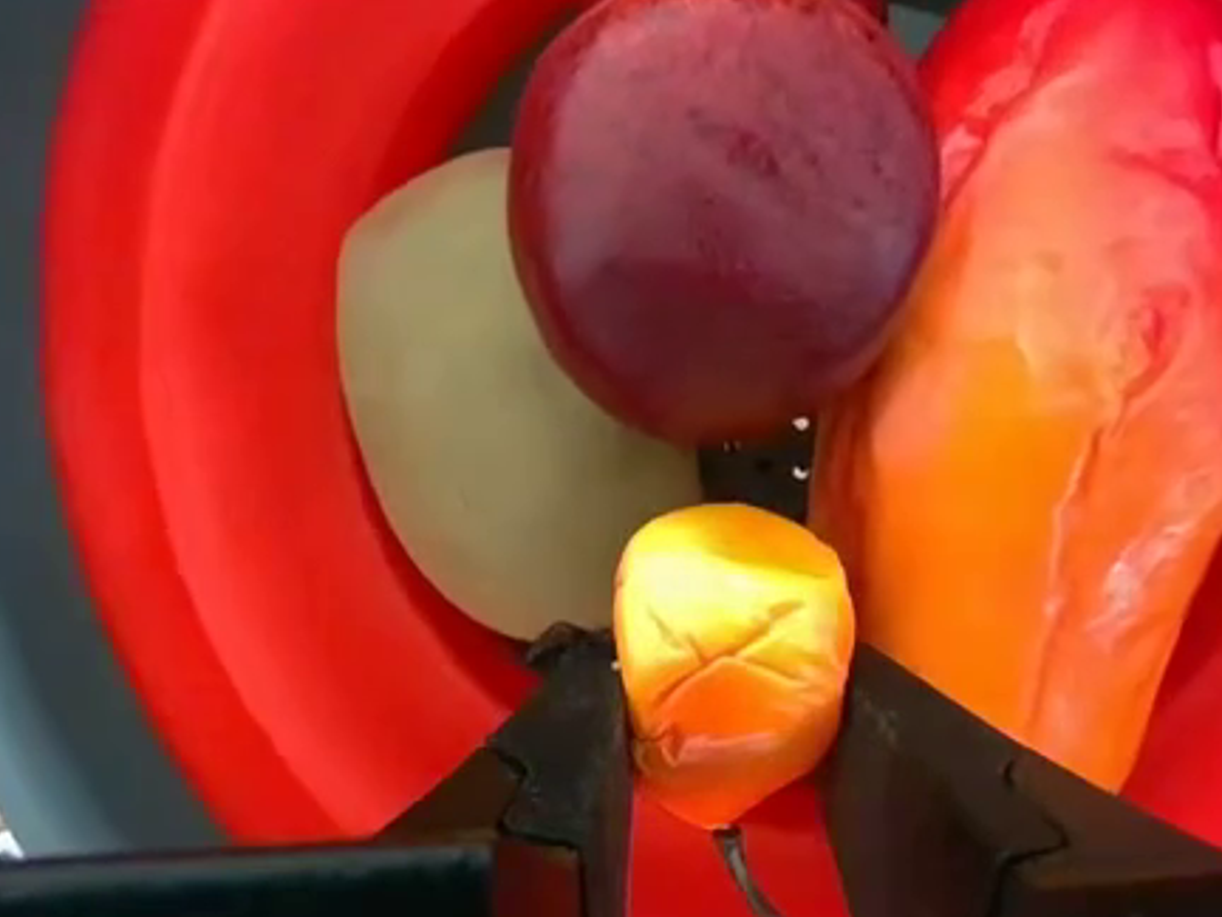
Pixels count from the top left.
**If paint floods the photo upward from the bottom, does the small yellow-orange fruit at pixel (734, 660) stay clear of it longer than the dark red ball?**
no

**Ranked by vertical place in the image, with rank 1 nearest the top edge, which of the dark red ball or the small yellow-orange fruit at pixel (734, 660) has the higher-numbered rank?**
the small yellow-orange fruit

